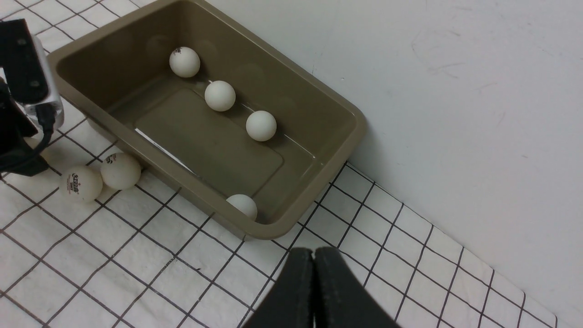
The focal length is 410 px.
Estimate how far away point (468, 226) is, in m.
0.533
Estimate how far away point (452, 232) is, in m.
0.554
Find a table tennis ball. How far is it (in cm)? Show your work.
Location: (262, 124)
Edge pixels: (261, 110), (261, 141)
Size in pixels = 141 - 110 = 31 px
Real size ≈ 4.0 cm
Depth = focal length * real size / size in pixels = 410 * 4.0 / 31 = 52.9 cm
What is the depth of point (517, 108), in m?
0.408
